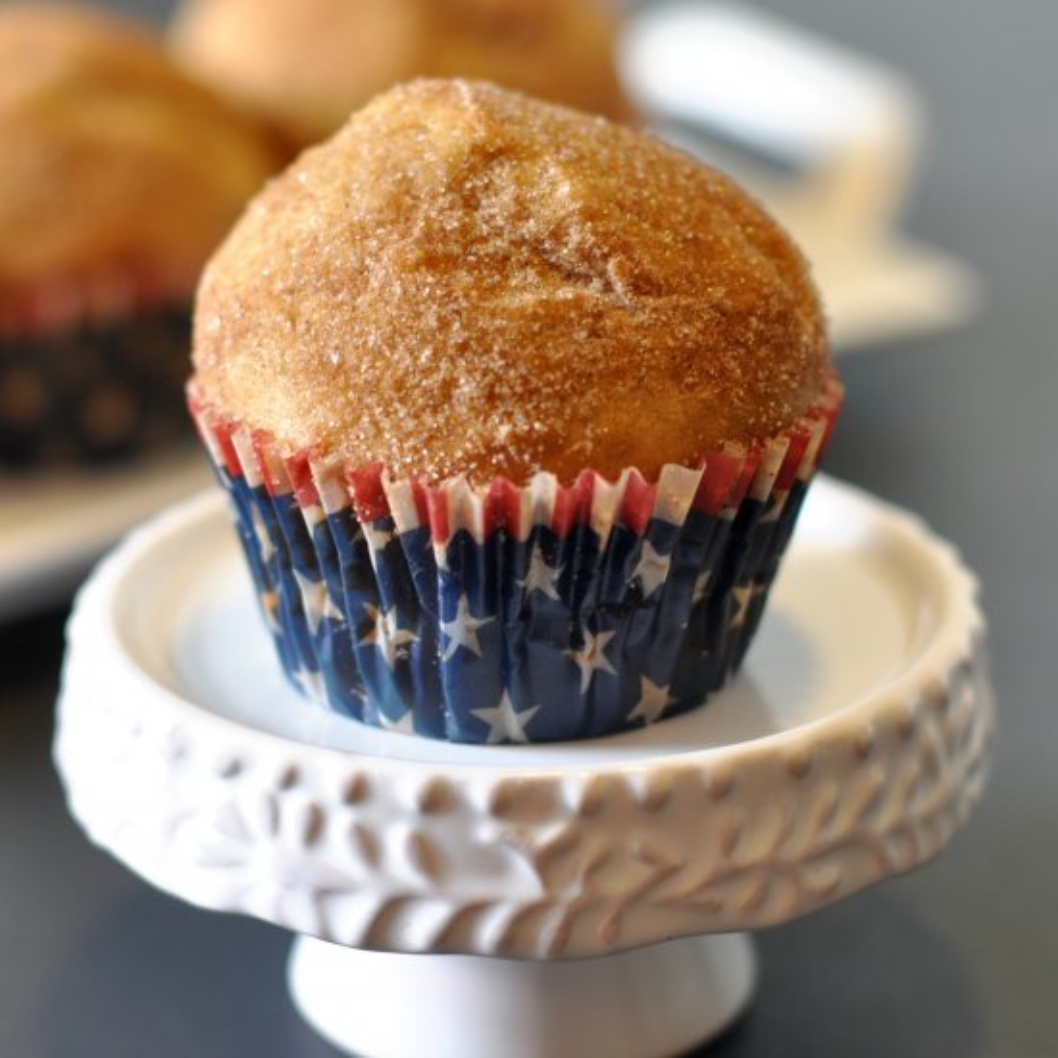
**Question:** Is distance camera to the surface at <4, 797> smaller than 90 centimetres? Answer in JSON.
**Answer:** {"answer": true}

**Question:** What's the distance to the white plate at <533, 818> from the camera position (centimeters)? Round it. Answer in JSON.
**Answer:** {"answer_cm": 31}

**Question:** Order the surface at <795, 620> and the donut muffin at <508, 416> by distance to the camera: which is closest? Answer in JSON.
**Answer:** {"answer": "donut muffin at <508, 416>"}

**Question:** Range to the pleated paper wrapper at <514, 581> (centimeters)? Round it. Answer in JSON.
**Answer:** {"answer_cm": 33}

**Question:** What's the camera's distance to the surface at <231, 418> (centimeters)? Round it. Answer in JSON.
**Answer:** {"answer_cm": 33}

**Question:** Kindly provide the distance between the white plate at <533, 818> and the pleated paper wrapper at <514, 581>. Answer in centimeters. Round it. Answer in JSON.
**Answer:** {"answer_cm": 3}

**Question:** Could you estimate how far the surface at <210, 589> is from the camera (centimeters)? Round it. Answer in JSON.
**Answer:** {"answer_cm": 37}

